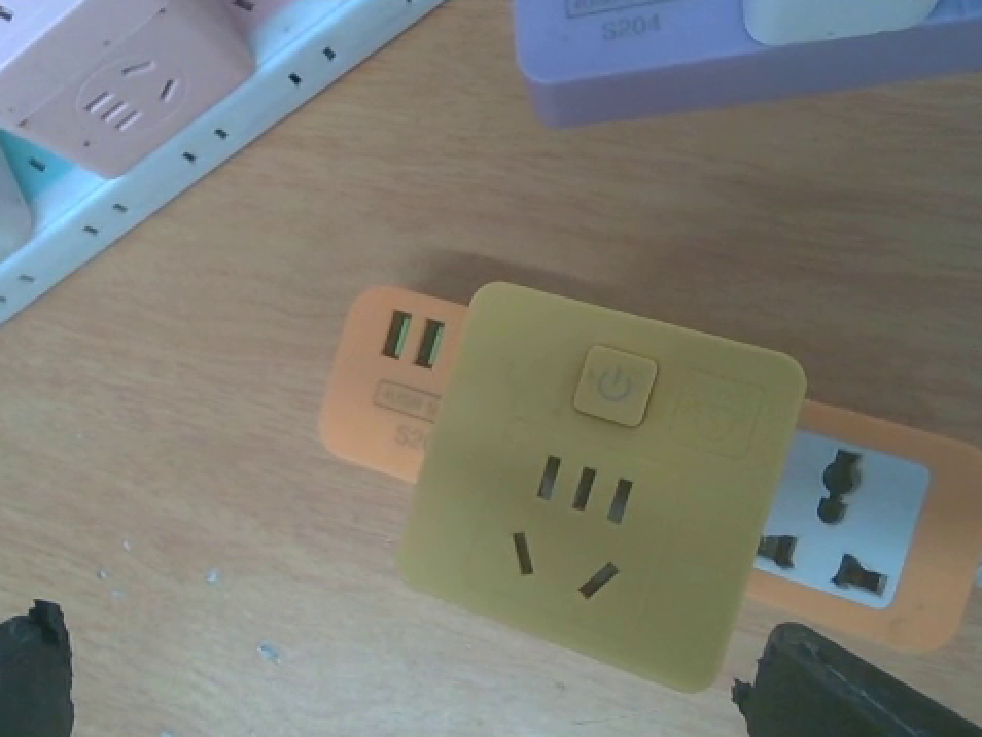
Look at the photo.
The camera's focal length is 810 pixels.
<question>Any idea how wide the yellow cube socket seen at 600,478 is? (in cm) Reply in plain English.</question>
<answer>My estimate is 5.7 cm.</answer>
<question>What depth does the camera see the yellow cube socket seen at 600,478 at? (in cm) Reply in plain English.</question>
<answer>Estimated at 13.9 cm.</answer>
